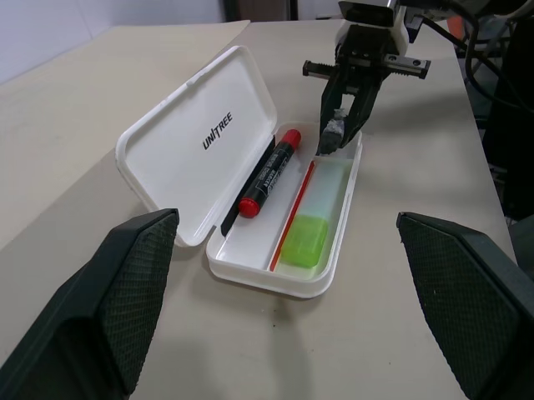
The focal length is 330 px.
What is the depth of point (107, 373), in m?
0.06
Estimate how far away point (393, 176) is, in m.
0.28
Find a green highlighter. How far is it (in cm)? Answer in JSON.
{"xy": [304, 241], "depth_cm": 22.9}
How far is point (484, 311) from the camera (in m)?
0.06
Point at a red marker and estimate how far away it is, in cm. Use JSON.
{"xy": [259, 192], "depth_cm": 26.3}
